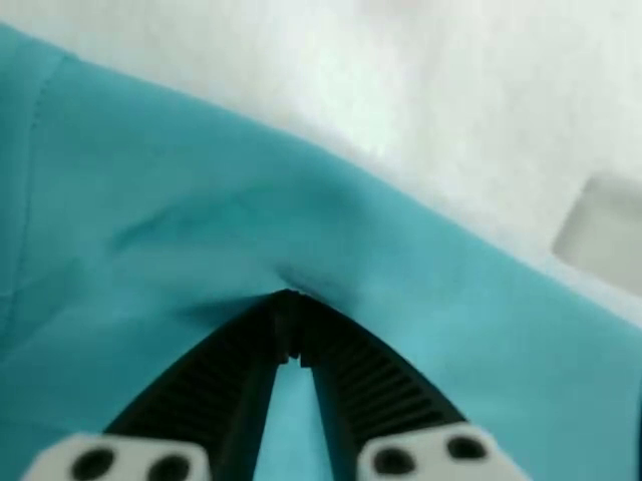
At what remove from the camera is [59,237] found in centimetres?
12.7

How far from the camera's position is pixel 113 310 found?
0.133 m

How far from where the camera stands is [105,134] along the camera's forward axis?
0.409ft

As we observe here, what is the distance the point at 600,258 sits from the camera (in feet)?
0.497

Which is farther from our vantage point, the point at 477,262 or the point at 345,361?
the point at 477,262

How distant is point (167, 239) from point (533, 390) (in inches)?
5.12

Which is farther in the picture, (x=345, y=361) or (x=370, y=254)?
(x=370, y=254)

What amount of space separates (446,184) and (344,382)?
0.075 meters

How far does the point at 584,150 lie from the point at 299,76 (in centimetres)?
9.1

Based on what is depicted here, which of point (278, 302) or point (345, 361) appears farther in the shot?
point (278, 302)

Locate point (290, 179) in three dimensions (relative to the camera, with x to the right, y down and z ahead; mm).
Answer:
(-9, -18, 133)

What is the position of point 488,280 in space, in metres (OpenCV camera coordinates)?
(0.055, 0.013, 0.150)

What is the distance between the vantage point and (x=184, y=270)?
0.132 m

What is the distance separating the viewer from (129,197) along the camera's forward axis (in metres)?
0.126

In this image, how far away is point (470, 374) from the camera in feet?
0.488

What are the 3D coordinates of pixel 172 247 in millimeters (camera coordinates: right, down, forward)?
(-43, 2, 131)

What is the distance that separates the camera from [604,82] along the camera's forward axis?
0.138 metres

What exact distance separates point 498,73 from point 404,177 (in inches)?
1.59

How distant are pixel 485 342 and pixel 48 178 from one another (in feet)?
0.456

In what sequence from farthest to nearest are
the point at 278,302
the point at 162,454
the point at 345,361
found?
the point at 278,302 > the point at 345,361 > the point at 162,454

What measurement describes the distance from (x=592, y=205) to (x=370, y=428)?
11.0 centimetres

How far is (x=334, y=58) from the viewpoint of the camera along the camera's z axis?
13.2cm

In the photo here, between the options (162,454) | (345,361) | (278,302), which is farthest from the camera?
(278,302)
